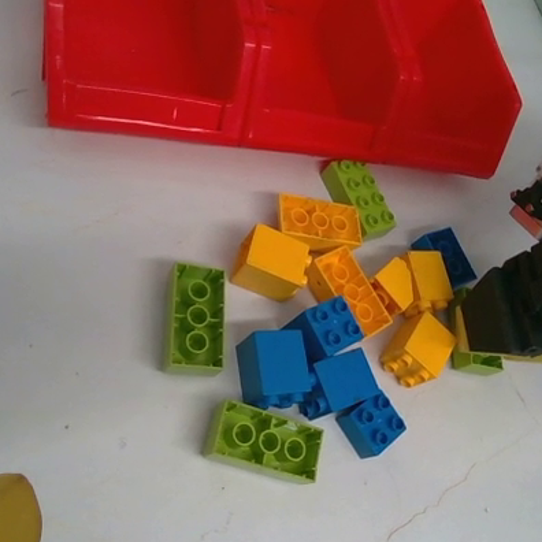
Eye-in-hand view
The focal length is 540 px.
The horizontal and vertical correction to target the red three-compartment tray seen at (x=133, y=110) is 10 cm left and 4 cm up.
